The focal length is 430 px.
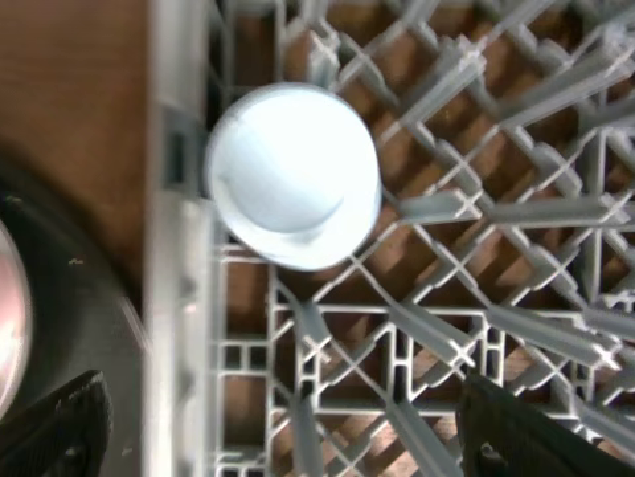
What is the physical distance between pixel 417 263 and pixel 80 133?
20.8cm

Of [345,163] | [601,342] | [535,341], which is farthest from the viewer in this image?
[535,341]

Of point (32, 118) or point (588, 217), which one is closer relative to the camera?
point (588, 217)

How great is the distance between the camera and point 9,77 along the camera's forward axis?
232 mm

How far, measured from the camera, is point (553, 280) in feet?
0.79

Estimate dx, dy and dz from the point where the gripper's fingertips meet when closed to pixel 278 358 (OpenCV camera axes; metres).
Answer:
(-0.012, 0.031, 0.140)

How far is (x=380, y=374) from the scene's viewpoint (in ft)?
0.79

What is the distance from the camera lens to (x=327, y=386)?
0.24 metres

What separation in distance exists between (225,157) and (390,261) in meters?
0.14

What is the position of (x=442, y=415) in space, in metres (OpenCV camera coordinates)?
(0.067, 0.095, 0.238)

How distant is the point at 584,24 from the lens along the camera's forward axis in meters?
0.25

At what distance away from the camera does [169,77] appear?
142mm

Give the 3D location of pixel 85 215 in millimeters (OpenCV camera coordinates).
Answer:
(-134, -13, 235)

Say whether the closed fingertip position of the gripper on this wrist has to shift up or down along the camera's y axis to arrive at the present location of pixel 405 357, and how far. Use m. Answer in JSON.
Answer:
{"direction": "down", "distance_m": 0.029}

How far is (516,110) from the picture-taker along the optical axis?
0.732 ft

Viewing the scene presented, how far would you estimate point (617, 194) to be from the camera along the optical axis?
0.824 feet

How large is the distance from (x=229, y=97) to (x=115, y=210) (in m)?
0.09

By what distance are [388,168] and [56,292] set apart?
0.656 ft

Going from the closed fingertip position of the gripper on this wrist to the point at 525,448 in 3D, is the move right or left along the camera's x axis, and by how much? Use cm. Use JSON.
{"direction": "right", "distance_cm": 4.3}

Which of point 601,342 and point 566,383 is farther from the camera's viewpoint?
point 566,383

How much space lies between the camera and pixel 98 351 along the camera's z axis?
0.23 metres

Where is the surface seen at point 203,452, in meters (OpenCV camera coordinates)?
(-0.053, 0.099, 0.195)

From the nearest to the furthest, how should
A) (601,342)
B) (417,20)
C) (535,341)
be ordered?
(601,342) → (535,341) → (417,20)

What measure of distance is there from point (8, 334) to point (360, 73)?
0.24 meters

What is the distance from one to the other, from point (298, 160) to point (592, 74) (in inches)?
4.75

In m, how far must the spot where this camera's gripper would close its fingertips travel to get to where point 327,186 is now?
0.07

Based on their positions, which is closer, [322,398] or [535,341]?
[535,341]
